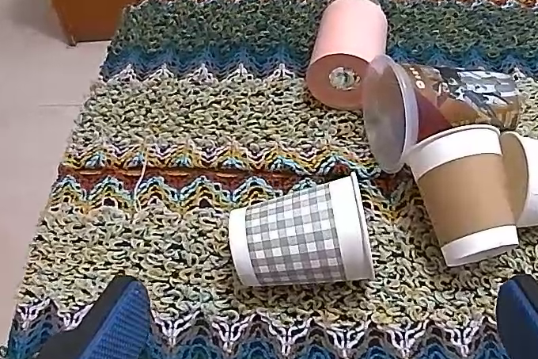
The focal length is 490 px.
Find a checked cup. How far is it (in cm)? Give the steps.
Position in the image: (301, 234)
Endpoints: (229, 248), (367, 226)
Apparent span = √((367 − 229)² + (248 − 226)²) = 140 px
Physical span ≈ 8.5 cm
Depth = focal length × physical span / apparent span = 490 × 8.5 / 140 = 29.8 cm
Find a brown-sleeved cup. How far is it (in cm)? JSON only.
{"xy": [466, 193], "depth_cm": 30.4}
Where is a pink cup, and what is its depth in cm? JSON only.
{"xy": [346, 47], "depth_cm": 38.7}
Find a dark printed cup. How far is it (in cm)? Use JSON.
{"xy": [442, 99], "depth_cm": 34.0}
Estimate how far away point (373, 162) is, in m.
0.389
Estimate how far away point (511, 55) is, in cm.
47.6
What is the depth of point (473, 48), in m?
0.482
